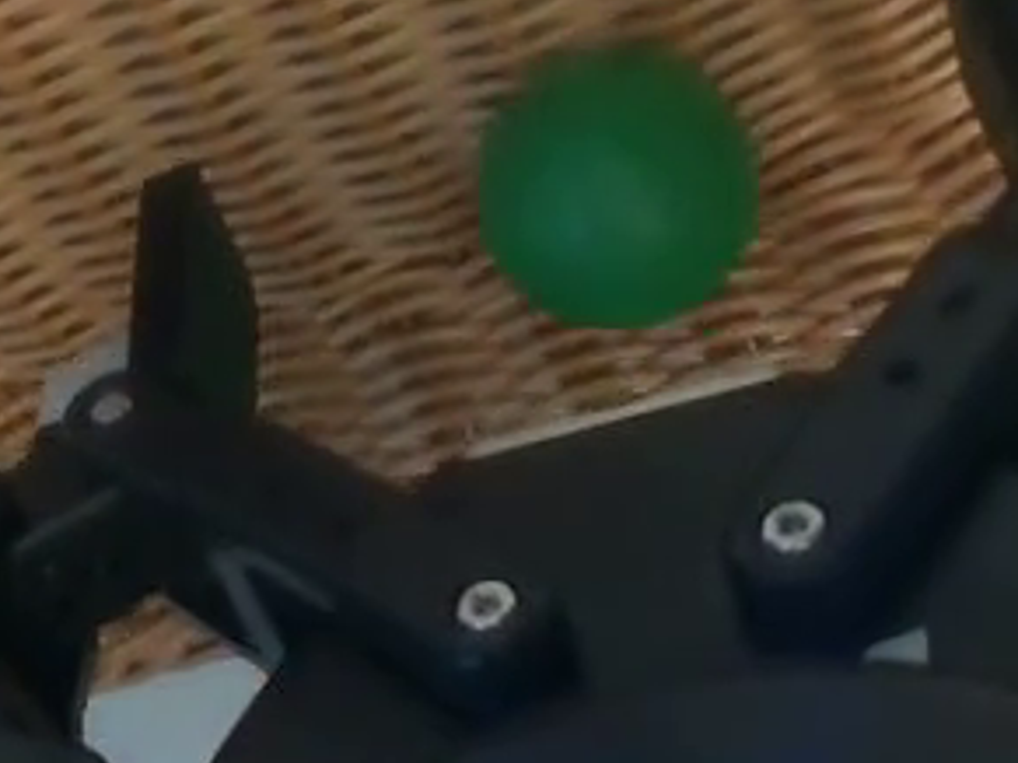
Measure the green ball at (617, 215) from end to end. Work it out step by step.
True size ~ 4.4 cm
Edges: (617, 47), (617, 327)
Size in the image = 327 - 47 = 280 px
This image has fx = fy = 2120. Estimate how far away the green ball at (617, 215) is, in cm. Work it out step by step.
Distance = focal length * true size / size in the image = 2120 * 4.4 / 280 = 33.3 cm
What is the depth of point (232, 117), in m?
0.350
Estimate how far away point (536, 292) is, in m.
0.347
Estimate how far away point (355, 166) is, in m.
0.357
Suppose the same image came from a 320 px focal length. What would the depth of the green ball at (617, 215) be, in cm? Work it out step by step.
Distance = focal length * true size / size in the image = 320 * 4.4 / 280 = 5.0 cm
